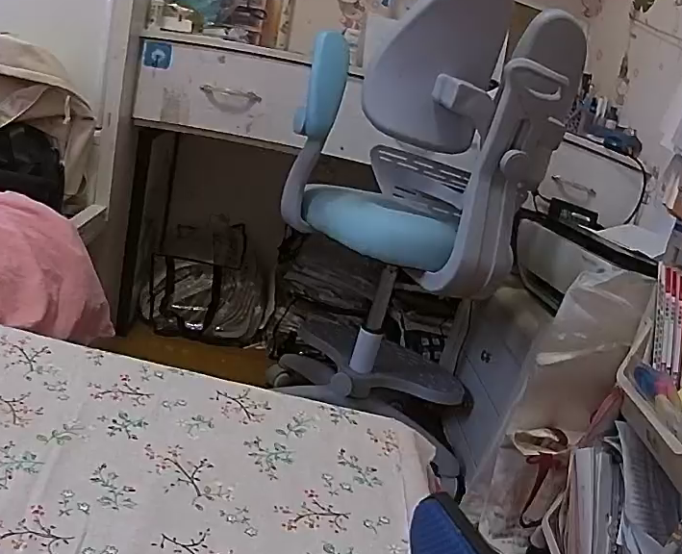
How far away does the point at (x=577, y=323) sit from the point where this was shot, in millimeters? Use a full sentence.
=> Seen from the camera, the point at (x=577, y=323) lies at a depth of 950 mm.
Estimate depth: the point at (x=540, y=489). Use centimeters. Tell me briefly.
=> The point at (x=540, y=489) is at a depth of 99 cm.
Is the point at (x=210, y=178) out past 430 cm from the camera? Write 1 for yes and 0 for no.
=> 0
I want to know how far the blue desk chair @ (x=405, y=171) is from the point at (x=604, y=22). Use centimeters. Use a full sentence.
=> The distance separating the blue desk chair @ (x=405, y=171) and the point at (x=604, y=22) is roughly 113 cm.
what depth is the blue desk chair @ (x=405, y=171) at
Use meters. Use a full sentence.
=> Seen from the camera, the blue desk chair @ (x=405, y=171) lies at a depth of 0.95 m.
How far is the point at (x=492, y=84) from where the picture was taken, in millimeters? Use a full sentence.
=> Seen from the camera, the point at (x=492, y=84) lies at a depth of 856 mm.
